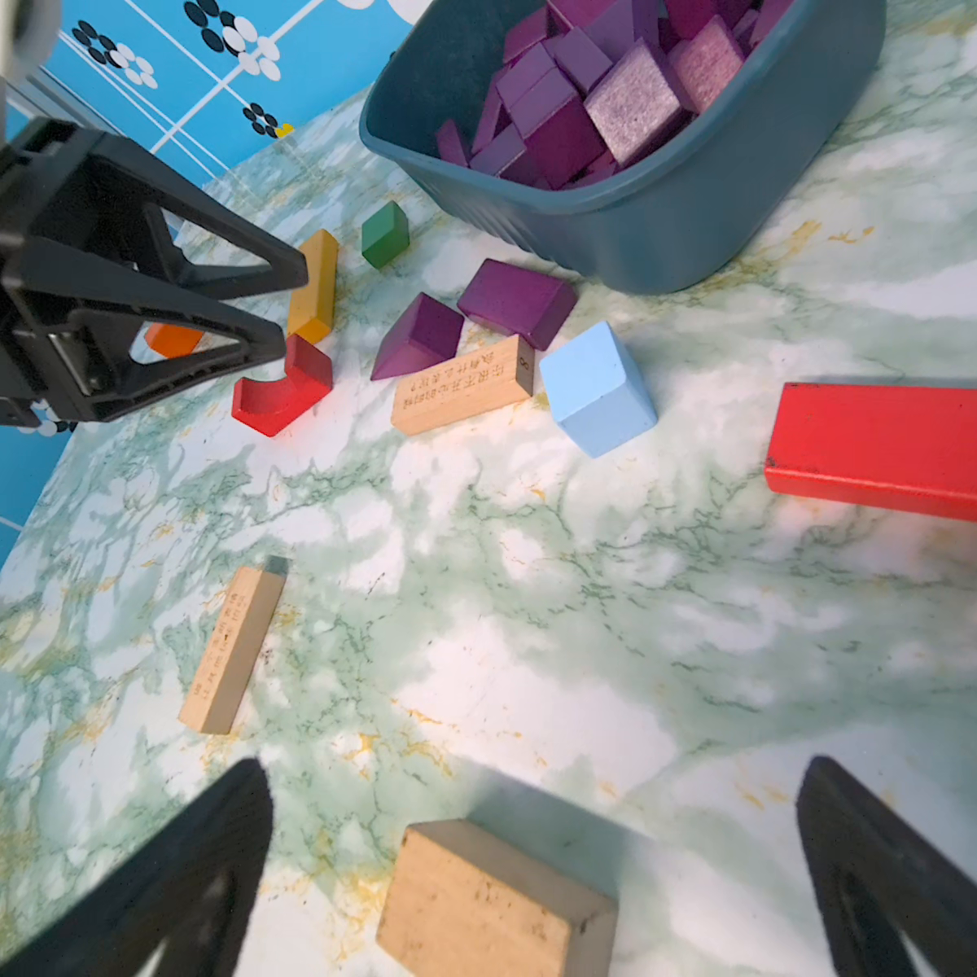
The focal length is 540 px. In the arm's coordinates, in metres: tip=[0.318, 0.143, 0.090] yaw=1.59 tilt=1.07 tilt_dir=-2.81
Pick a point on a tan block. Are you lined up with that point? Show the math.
Tan block: pixel (494, 905)
Spot straight below the gripper: (663, 800)
Error right in the image: about -0.038 m
Error up in the image: about -0.023 m
Image right, in the arm's axes = (cos(yaw), sin(yaw)) = (cos(1.59), sin(1.59)) = (-0.019, 1.000)
Image up, in the arm's axes = (-sin(yaw), cos(yaw)) = (-1.000, -0.019)
Move = error right * image right + error up * image up = -0.038 * (-0.019, 1.000) + (-0.023) * (-1.000, -0.019) = (0.024, -0.038) m
New position = tip + move = (0.318, 0.143) + (0.024, -0.038) = (0.342, 0.105) m
Length of the move = sqrt(0.024^2 + (-0.038)^2) = 0.045 m
Lined up (within 0.02 m)? 0.045 >= 0.02, so no
